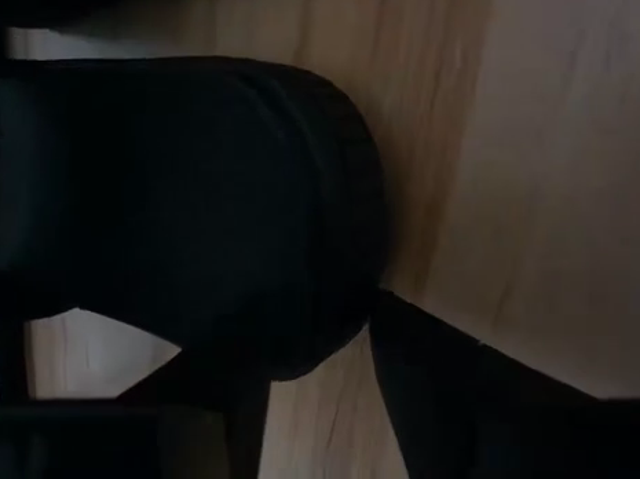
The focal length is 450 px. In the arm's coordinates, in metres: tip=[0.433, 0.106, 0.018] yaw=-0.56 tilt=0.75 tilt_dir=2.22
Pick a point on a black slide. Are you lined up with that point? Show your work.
Black slide: pixel (154, 218)
Going straight down, the gripper lands at: (322, 312)
Offset right in the picture ≈ -0.051 m
Offset up in the picture ≈ 0.021 m
Picture right, in the arm's axes = (cos(yaw), sin(yaw)) = (cos(-0.56), sin(-0.56)) = (0.847, -0.531)
Picture up, in the arm's axes = (-sin(yaw), cos(yaw)) = (0.531, 0.847)
Move = offset right × picture right + offset up × picture up = -0.051 × (0.847, -0.531) + 0.021 × (0.531, 0.847) = (-0.032, 0.045) m
Target = tip + move = (0.433, 0.106) + (-0.032, 0.045) = (0.401, 0.151) m
Length of the move = √((-0.032)² + 0.045²) = 0.055 m
Lined up (within 0.02 m)? 0.055 ≥ 0.02, so no
